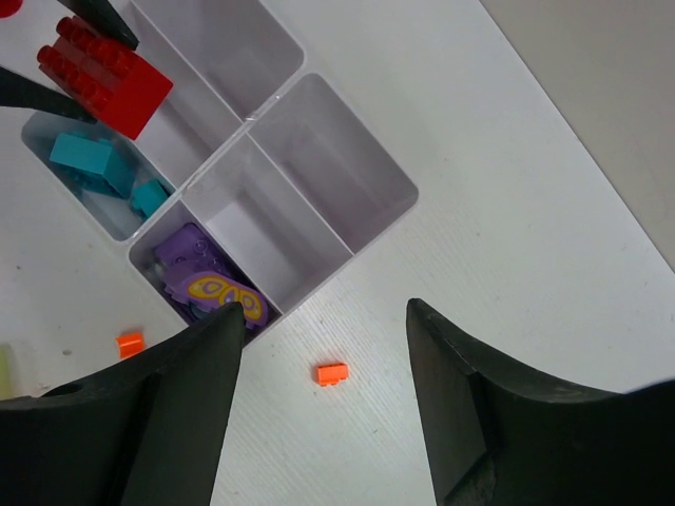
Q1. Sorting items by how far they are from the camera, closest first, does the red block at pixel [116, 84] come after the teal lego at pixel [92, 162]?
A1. No

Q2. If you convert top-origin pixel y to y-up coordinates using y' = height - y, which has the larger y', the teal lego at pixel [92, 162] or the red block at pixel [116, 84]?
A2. The red block

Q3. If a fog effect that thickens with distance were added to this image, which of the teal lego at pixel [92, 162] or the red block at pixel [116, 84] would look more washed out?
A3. The teal lego

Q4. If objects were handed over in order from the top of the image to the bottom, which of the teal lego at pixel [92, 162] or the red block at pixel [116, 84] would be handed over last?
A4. The teal lego

